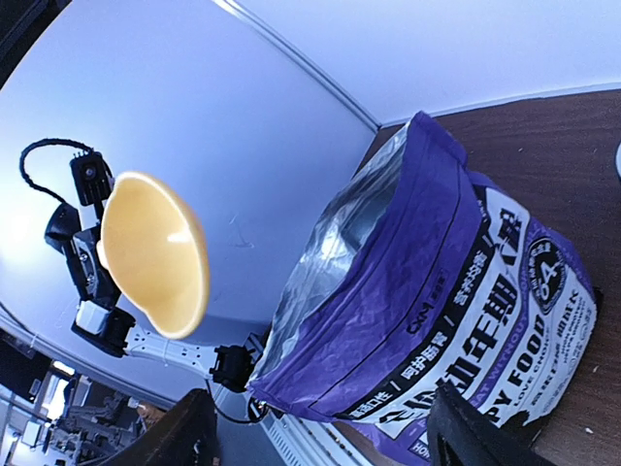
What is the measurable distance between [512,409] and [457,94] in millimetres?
685

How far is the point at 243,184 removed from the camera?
83.2 cm

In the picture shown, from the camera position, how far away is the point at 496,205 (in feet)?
0.69

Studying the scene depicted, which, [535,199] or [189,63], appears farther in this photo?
[189,63]

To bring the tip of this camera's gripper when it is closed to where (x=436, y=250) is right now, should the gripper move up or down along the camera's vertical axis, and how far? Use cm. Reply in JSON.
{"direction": "up", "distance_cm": 4.3}

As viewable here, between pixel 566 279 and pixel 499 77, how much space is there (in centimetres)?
51.4

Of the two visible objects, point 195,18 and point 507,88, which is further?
point 195,18

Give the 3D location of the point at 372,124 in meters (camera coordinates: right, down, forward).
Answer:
(0.177, -0.330, 0.983)

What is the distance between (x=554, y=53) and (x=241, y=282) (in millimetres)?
881

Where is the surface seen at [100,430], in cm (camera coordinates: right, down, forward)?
(-93.2, 86.6, 103.2)

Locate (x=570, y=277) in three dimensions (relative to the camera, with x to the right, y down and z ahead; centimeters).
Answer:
(22.1, 4.0, 22.5)

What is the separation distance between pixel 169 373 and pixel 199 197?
0.48m

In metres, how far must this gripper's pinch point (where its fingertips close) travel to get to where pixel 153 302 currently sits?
0.09

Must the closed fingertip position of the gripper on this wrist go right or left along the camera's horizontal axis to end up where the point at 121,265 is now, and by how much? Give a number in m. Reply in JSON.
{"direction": "left", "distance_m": 0.097}

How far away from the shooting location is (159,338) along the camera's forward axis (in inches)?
23.09

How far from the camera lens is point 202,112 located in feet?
2.50

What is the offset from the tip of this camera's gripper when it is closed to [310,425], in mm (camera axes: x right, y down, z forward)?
(-10, 302, 439)

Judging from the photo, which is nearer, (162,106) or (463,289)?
(463,289)

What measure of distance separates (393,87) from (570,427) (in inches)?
31.90

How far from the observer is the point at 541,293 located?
0.697ft

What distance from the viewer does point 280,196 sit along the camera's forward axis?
0.88m

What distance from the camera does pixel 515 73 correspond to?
519mm

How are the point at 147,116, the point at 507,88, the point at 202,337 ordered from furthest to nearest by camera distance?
the point at 202,337 > the point at 147,116 > the point at 507,88

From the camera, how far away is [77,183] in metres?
0.26

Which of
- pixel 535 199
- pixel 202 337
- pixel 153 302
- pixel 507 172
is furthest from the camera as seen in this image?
pixel 202 337

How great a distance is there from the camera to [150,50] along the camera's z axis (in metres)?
0.67

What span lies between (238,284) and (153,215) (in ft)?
2.47
